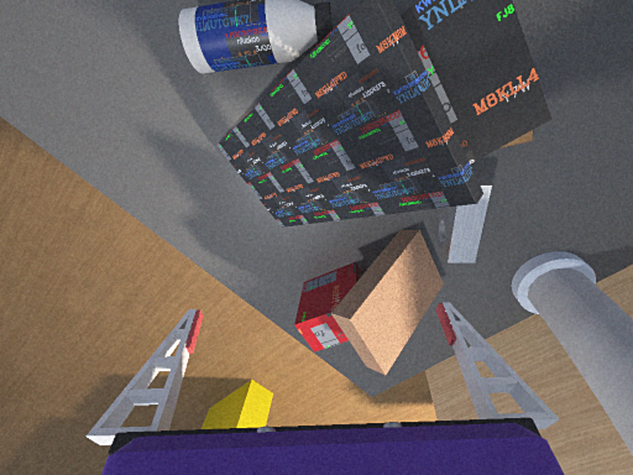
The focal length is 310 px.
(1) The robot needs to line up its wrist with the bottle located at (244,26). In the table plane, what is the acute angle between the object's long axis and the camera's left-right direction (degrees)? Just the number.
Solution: 7
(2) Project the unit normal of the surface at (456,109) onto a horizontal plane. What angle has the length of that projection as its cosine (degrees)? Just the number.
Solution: 90
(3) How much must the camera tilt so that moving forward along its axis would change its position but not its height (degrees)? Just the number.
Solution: 61
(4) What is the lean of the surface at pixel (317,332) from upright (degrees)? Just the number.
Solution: 90
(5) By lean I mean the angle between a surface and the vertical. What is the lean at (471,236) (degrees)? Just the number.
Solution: 90
